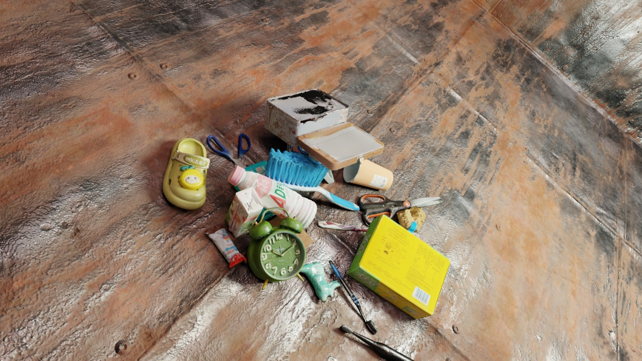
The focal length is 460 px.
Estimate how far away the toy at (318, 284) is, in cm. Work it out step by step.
Edges: (304, 264), (333, 295)
Physical size parallel to the image plane ≈ 9.2 cm
Size in pixels = sqrt((333 - 304)^2 + (295 - 264)^2) = 42 px
Distance from the camera = focal length * physical size / size in pixels = 460 * 9.2 / 42 = 100.8 cm
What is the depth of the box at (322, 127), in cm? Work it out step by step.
Edges: (270, 98), (371, 157)
Physical size parallel to the image plane ≈ 28.1 cm
Size in pixels = sqrt((371 - 270)^2 + (157 - 98)^2) = 117 px
Distance from the camera = focal length * physical size / size in pixels = 460 * 28.1 / 117 = 110.5 cm
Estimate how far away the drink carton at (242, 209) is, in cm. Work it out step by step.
Edges: (255, 190), (229, 231)
Physical size parallel to the image plane ≈ 9.9 cm
Size in pixels = sqrt((255 - 229)^2 + (231 - 190)^2) = 49 px
Distance from the camera = focal length * physical size / size in pixels = 460 * 9.9 / 49 = 92.9 cm
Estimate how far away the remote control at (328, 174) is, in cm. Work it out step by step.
Edges: (309, 155), (328, 184)
Physical size parallel to the image plane ≈ 8.6 cm
Size in pixels = sqrt((328 - 309)^2 + (184 - 155)^2) = 35 px
Distance from the camera = focal length * physical size / size in pixels = 460 * 8.6 / 35 = 113.0 cm
